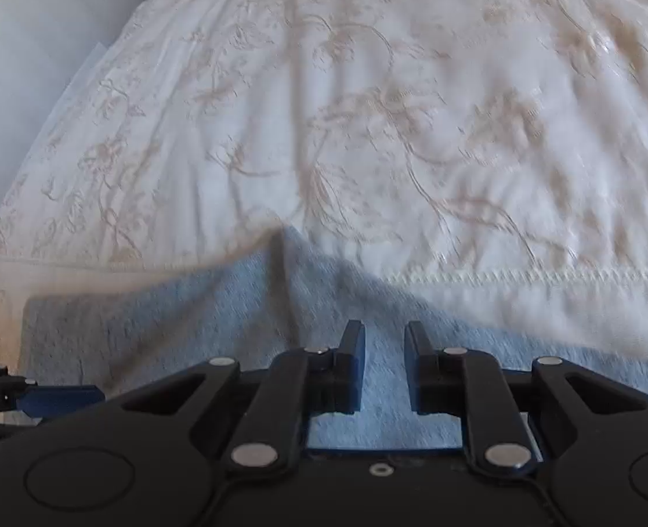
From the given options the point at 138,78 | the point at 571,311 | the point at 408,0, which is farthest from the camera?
the point at 138,78

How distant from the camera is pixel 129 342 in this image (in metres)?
0.277

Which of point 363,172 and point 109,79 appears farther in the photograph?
point 109,79

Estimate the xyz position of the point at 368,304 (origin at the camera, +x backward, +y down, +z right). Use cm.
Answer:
(-21.7, 2.0, 2.2)

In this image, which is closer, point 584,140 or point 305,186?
point 584,140

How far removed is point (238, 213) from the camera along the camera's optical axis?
300mm

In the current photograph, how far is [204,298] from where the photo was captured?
257 mm

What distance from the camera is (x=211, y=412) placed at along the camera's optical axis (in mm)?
74

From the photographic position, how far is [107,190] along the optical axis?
0.407m

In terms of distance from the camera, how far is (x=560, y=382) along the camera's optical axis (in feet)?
0.244

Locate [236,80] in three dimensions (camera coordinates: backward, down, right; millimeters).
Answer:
(-380, -169, -86)

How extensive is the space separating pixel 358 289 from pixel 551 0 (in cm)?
25.9

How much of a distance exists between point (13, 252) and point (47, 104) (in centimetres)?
109.4

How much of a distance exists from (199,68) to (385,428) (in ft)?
1.359

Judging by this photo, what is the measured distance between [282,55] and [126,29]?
564mm

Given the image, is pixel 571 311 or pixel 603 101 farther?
pixel 603 101

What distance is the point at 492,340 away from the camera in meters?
0.184

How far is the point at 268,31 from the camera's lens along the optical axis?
0.399 metres

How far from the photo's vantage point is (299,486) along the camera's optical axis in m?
0.054

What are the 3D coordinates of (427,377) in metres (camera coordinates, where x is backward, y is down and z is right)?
(-0.096, 0.026, 0.023)

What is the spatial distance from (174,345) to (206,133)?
0.637 ft

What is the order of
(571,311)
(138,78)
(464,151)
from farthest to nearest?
(138,78), (464,151), (571,311)

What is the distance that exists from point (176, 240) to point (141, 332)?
8.0 centimetres
